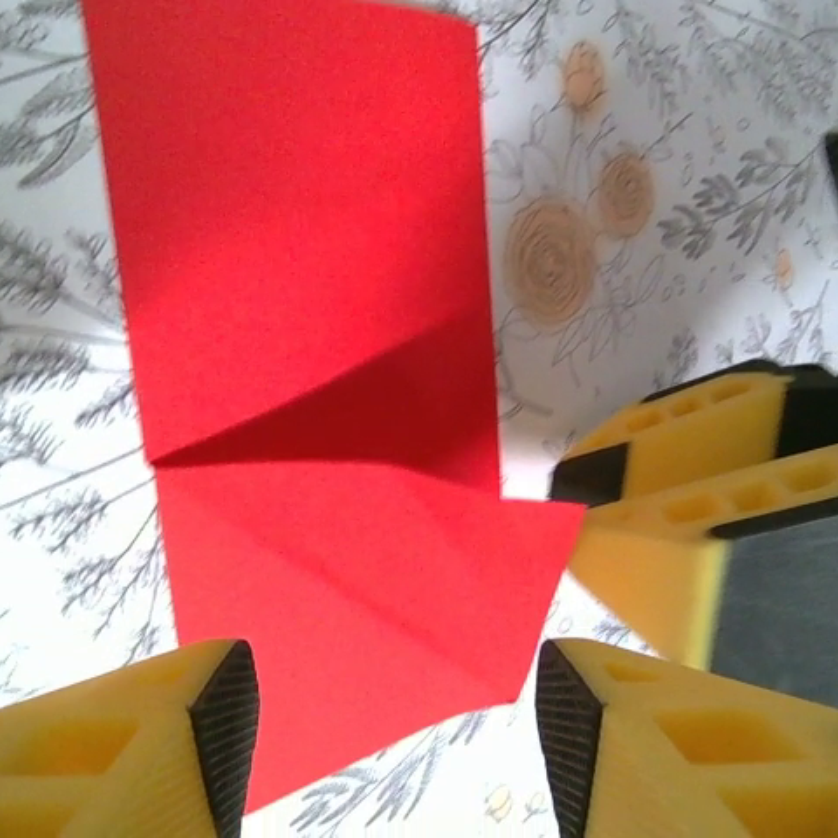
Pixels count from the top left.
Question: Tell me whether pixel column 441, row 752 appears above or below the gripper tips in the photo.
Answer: below

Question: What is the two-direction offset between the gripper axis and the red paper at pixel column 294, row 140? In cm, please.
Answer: left 2.4 and up 6.2

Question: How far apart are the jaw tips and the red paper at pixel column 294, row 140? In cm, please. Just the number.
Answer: 12.0

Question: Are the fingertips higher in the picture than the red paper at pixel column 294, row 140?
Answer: no

